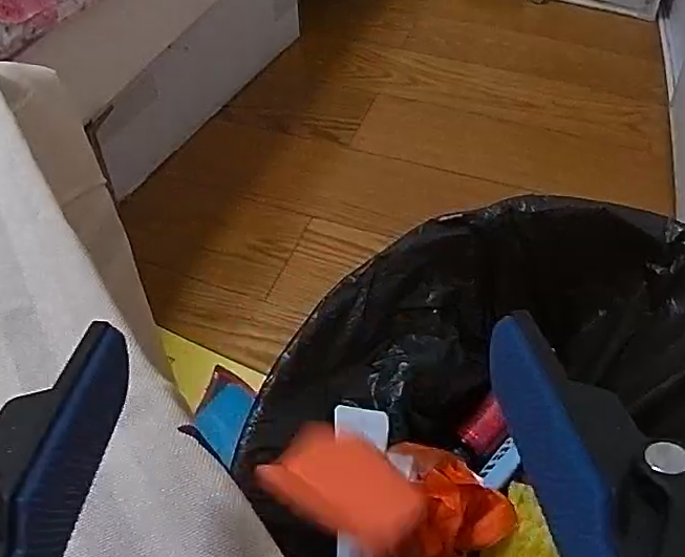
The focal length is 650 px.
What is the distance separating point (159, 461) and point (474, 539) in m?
0.128

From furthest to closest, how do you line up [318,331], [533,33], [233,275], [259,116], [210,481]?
1. [533,33]
2. [259,116]
3. [233,275]
4. [318,331]
5. [210,481]

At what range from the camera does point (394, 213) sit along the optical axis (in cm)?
108.2

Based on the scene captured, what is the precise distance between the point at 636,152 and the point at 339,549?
117.5 cm

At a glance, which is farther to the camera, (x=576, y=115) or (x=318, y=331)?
(x=576, y=115)

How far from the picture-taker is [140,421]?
15.4 centimetres

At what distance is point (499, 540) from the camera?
222mm

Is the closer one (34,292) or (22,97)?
(34,292)

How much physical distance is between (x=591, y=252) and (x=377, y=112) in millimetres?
1010

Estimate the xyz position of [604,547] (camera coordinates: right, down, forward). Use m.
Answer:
(0.033, 0.035, 0.072)

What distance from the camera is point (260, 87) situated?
1.308 meters

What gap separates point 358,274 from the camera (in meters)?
0.280

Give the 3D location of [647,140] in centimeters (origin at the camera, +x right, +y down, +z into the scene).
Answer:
(63.1, -26.2, 119.8)

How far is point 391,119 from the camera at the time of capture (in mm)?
1242

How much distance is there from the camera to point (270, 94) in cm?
128.9

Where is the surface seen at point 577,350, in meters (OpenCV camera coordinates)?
(0.122, 0.041, 0.320)

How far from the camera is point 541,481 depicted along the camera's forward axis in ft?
0.316

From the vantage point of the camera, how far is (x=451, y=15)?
149.6 centimetres

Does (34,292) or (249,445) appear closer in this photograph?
(34,292)

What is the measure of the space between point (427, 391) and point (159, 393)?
15.1 centimetres

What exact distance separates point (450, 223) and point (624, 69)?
4.312 feet

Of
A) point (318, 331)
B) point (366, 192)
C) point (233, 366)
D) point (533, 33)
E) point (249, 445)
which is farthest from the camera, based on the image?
point (533, 33)

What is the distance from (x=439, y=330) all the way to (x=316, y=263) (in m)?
0.729
